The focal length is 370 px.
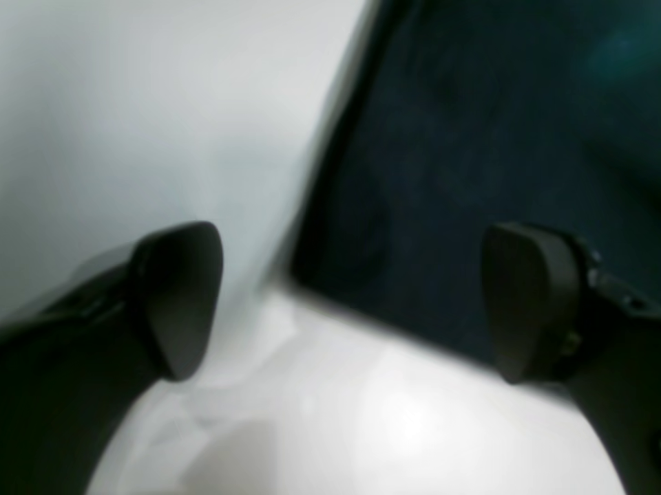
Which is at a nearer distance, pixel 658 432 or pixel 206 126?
pixel 658 432

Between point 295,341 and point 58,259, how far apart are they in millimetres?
68

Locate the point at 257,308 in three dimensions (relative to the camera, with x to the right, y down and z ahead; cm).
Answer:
(-2.3, 1.9, 12.0)

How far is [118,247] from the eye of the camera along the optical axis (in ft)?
0.352

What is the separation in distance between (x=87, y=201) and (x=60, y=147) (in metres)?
0.016

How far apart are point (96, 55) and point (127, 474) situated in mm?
116

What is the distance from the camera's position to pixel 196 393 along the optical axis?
11.1cm

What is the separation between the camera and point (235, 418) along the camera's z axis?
11.4 centimetres

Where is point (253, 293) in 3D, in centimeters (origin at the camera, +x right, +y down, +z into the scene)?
(-2.4, 1.5, 11.9)

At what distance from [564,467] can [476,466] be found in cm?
4.9

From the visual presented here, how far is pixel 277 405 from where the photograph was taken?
11.8cm

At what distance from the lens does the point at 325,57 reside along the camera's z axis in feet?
0.438

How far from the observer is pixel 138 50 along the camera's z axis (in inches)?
4.47

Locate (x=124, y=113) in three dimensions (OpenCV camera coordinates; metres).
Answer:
(-0.058, -0.038, 0.111)

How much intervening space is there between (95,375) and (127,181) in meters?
0.062

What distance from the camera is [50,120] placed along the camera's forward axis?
4.13 inches

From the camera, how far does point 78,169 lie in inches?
4.16

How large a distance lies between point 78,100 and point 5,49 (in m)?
0.020

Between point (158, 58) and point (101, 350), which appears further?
point (158, 58)

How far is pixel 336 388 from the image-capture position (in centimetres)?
12.5

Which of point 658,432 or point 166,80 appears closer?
point 658,432
